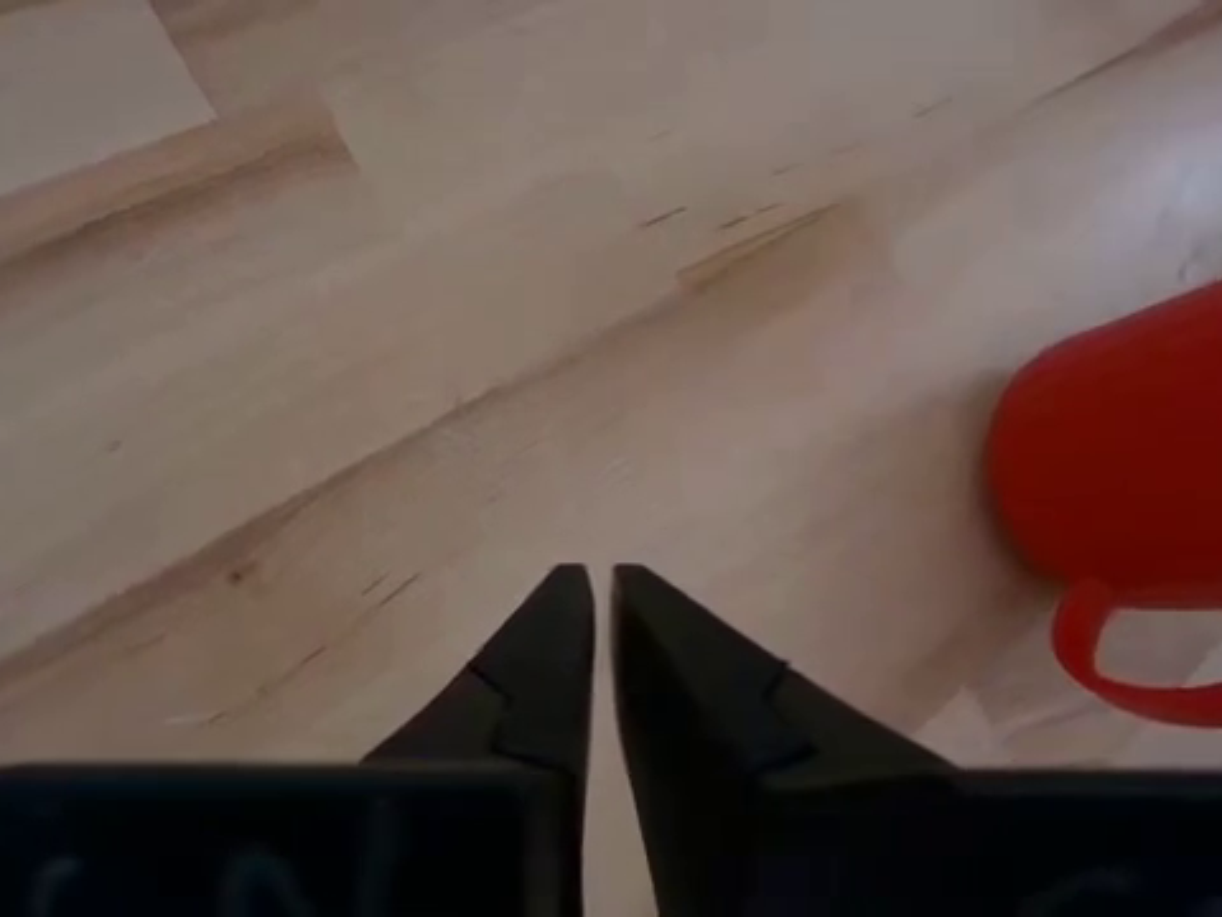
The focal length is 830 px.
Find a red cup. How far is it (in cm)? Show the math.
Position in the image: (1187, 475)
Opposite edges: (1160, 304), (1160, 722)
Size in pixels = 722 - 304 = 418 px
Real size ≈ 10.3 cm
Depth = focal length · real size / size in pixels = 830 · 10.3 / 418 = 20.5 cm
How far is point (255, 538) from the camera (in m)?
0.190
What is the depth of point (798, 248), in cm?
24.9
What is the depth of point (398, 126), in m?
0.220
